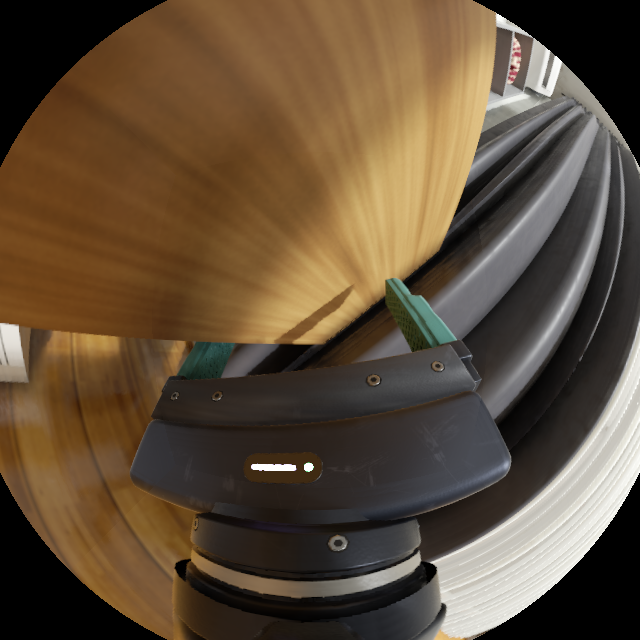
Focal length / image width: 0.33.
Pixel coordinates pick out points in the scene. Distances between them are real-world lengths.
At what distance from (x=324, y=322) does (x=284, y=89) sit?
0.610ft

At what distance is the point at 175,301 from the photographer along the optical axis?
0.215 feet

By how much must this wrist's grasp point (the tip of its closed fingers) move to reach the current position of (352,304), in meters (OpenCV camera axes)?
(0.040, -0.004, 0.060)

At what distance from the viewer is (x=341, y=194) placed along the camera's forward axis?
0.073m

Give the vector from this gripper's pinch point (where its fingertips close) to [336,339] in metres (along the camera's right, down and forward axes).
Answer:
(0.034, 0.043, 0.183)

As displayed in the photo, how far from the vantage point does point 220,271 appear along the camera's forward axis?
70mm

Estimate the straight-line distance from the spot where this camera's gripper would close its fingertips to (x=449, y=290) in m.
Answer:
0.157

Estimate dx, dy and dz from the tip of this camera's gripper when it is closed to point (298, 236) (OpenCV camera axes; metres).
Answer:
(-0.001, -0.021, -0.071)

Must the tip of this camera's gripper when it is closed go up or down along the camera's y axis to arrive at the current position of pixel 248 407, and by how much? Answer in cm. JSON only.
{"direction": "down", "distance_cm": 3.8}

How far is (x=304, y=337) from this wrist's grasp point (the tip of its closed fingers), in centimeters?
6.2

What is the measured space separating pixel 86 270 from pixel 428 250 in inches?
10.86

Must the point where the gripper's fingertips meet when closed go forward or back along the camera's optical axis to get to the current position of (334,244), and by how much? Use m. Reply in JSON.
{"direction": "back", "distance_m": 0.051}

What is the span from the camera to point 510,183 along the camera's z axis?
236mm

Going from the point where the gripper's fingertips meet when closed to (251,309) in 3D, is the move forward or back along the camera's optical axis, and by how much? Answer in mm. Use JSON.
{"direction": "back", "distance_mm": 47}

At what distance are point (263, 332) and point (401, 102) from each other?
0.142m

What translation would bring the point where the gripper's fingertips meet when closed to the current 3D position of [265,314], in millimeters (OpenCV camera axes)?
(-23, 9, -33)

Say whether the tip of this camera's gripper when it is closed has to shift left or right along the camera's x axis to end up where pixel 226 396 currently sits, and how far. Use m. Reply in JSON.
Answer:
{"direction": "left", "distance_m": 0.023}

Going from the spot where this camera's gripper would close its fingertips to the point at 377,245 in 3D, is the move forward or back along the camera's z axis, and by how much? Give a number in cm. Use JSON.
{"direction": "back", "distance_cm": 2.2}

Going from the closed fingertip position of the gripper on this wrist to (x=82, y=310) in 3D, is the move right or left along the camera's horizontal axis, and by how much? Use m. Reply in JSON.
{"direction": "left", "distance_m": 0.065}

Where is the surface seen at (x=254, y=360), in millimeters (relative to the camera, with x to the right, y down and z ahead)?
(-102, 63, 318)
